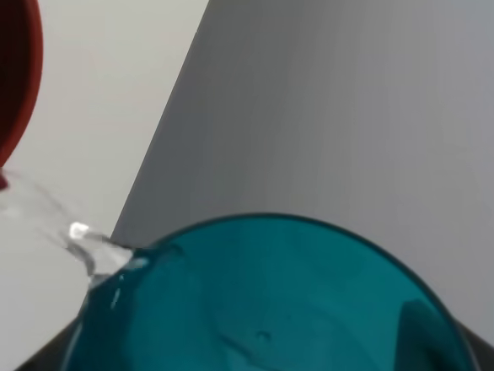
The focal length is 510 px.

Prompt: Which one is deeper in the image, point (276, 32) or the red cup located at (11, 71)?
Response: point (276, 32)

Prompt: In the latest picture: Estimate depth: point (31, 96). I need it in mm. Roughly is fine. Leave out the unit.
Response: 136

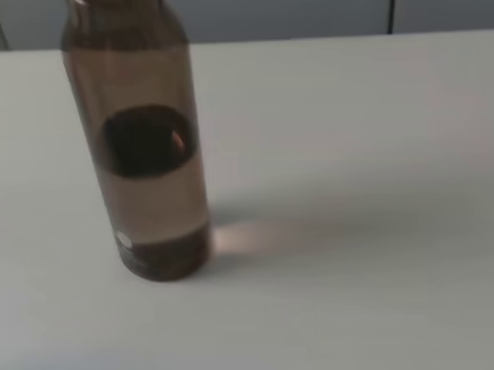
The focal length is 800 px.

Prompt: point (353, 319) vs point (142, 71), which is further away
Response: point (353, 319)

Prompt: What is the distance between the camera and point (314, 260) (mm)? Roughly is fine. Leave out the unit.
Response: 495

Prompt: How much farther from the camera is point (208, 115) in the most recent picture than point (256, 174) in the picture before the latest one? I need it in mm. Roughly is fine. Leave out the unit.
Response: 135

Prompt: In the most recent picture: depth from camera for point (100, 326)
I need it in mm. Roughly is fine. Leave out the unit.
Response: 467

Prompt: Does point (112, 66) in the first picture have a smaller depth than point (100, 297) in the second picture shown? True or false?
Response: True

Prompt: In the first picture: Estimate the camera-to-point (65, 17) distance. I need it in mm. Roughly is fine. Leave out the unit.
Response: 239

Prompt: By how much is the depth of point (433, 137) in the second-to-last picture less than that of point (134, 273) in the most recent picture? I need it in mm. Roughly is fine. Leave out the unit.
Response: 77

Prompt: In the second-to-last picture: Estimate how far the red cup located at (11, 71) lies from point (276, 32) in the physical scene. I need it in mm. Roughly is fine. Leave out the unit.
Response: 352

